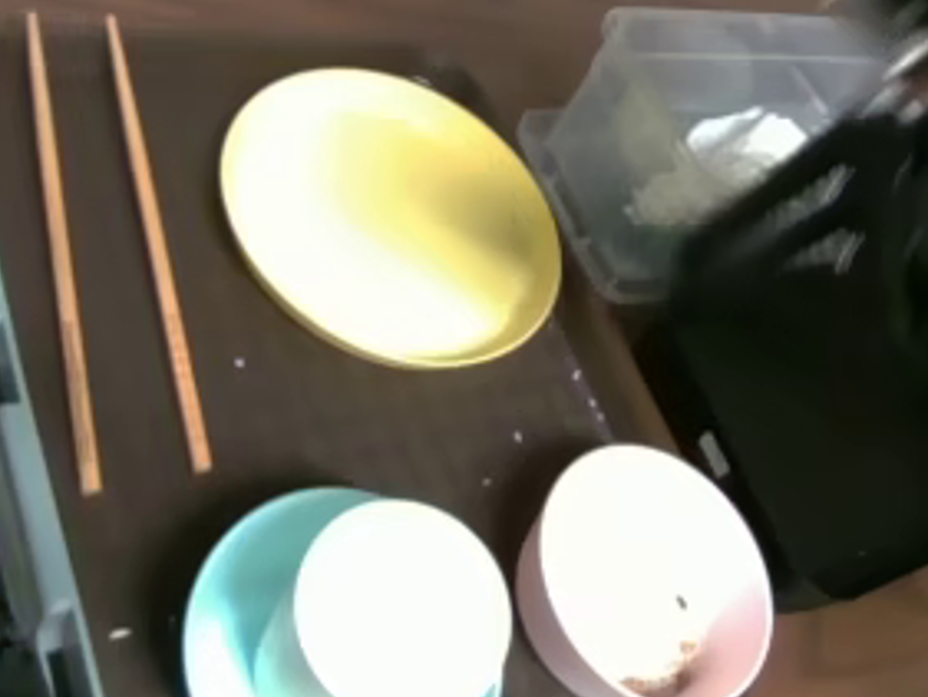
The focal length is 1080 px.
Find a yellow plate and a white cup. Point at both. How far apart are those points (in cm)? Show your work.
Yellow plate: at (391, 219), depth ≈ 56.0 cm
White cup: at (384, 649), depth ≈ 34.4 cm
Difference across the image ≈ 15.4 cm
Depth difference = 56.0 − 34.4 = 21.6 cm
Total distance = √(difference across the image² + depth difference²) = √(15.4² + 21.6²) = 26.5 cm
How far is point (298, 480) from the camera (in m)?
0.457
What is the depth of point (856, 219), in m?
0.321
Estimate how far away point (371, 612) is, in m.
0.349
